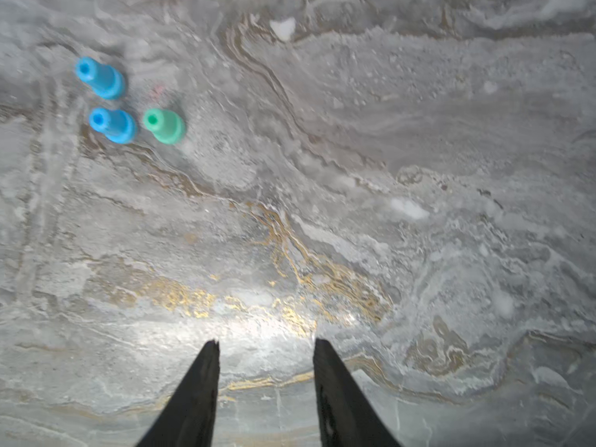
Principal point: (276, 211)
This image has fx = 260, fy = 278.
<question>camera frame (x right, y down, z forward): where is the small blue plastic stamp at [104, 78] relative to the fingertip point, in inches?</question>
<answer>(-5.2, -5.7, 4.5)</answer>
